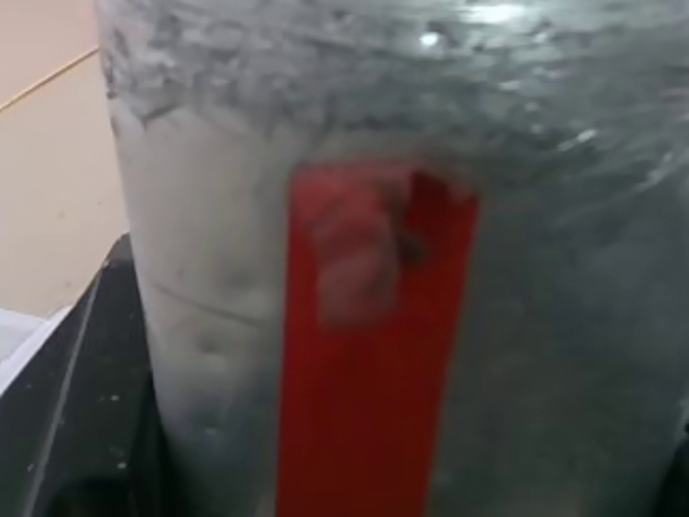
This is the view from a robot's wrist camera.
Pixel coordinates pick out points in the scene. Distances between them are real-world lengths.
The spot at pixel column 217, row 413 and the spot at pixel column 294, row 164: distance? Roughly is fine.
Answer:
2 cm
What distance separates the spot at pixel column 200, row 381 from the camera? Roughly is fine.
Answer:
6 cm
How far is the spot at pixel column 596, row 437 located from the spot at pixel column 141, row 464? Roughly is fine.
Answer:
3 cm
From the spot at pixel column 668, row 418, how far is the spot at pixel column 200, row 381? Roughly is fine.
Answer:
3 cm
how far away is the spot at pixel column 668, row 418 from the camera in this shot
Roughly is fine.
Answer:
6 cm
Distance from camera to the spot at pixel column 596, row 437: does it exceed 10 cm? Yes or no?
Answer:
no
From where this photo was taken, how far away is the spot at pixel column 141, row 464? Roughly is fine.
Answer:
6 cm
